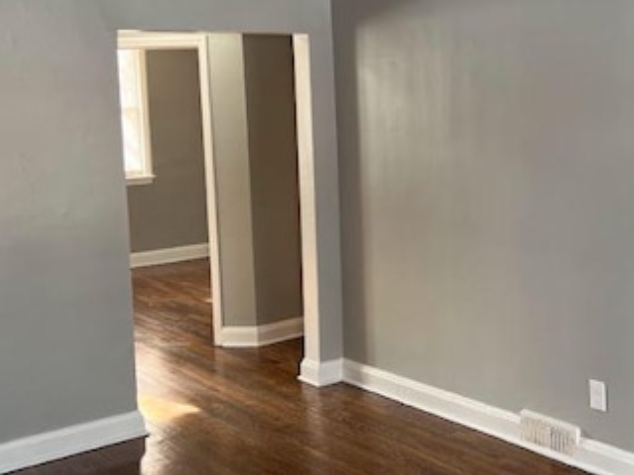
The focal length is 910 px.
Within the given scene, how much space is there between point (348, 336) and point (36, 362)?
1.67 metres

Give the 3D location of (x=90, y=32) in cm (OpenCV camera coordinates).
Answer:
(-103, -95, 435)

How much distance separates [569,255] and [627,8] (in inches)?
41.5

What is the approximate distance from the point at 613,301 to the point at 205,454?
1.98 metres

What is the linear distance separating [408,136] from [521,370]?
1.31 meters

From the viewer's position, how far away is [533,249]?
13.0ft

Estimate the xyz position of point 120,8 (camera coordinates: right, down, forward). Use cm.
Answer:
(-91, -107, 439)

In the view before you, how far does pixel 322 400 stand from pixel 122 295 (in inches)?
47.2

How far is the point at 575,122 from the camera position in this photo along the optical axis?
3677 mm

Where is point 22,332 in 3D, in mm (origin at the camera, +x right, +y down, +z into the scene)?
(-1295, 418, 4342)

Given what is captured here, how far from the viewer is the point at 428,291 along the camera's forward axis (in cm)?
464

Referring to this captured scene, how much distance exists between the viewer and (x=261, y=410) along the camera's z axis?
4876 millimetres

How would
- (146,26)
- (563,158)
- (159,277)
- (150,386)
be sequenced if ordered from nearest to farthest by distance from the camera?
(563,158) < (146,26) < (150,386) < (159,277)

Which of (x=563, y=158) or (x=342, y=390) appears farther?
(x=342, y=390)

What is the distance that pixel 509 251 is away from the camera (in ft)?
13.5

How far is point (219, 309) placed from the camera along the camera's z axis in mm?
6187

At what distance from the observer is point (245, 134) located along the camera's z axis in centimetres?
606

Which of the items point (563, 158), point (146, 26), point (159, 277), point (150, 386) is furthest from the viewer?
point (159, 277)

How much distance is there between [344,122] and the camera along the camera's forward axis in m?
5.04

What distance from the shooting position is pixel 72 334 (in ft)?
14.6

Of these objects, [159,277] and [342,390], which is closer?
[342,390]

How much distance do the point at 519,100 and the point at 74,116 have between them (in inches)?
80.1
